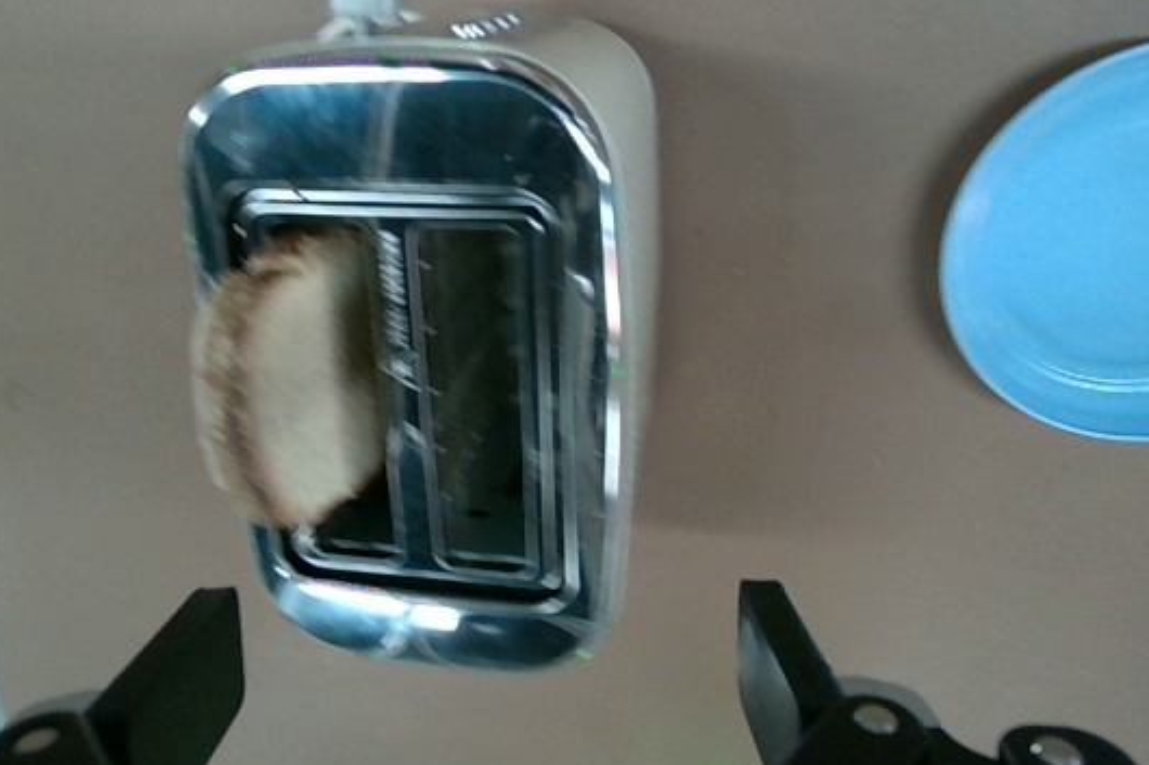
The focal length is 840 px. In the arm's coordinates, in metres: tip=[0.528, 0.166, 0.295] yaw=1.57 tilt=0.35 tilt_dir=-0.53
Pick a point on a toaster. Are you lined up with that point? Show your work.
Toaster: at (627, 300)
Where the gripper would land: (584, 333)
Error right in the image ≈ 0.013 m
Error up in the image ≈ 0.008 m
Image right, in the arm's axes = (cos(yaw), sin(yaw)) = (cos(1.57), sin(1.57)) = (0.001, 1.000)
Image up, in the arm's axes = (-sin(yaw), cos(yaw)) = (-1.000, 0.001)
Move = error right × image right + error up × image up = 0.013 × (0.001, 1.000) + 0.008 × (-1.000, 0.001) = (-0.008, 0.013) m
Goal = tip + move = (0.528, 0.166) + (-0.008, 0.013) = (0.520, 0.179) m
Distance to move = √((-0.008)² + 0.013²) = 0.015 m
Lined up (within 0.02 m)? 0.015 < 0.02, so yes
